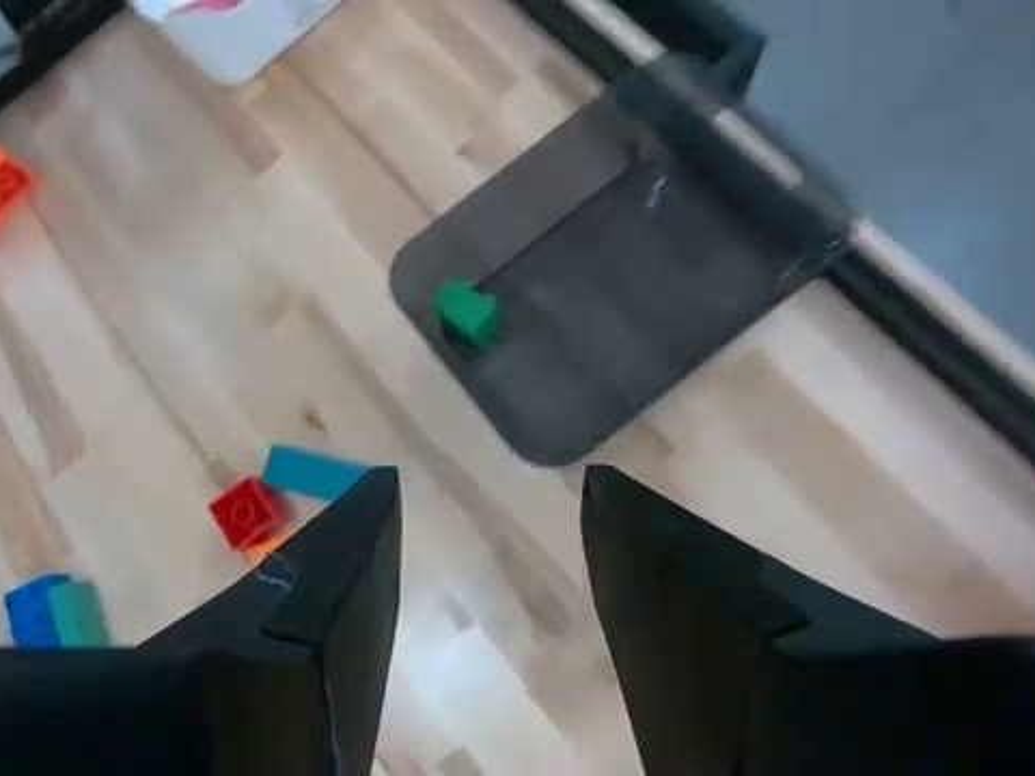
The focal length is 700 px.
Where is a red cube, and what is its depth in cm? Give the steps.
Position in the image: (251, 509)
Edge pixels: (220, 528), (277, 496)
Apparent size = √((277 - 220)² + (528 - 496)²) = 65 px
Real size ≈ 3.8 cm
Depth = focal length · real size / apparent size = 700 · 3.8 / 65 = 40.9 cm
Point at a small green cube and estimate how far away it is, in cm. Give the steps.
Position in the image: (466, 309)
Edge pixels: (435, 297), (499, 329)
Apparent size = √((499 - 435)² + (329 - 297)²) = 72 px
Real size ≈ 4.1 cm
Depth = focal length · real size / apparent size = 700 · 4.1 / 72 = 39.9 cm
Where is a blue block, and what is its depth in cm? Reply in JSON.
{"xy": [302, 473], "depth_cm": 41.2}
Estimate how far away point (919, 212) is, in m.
1.203
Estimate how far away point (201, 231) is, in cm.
48.0
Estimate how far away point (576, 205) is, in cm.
43.0
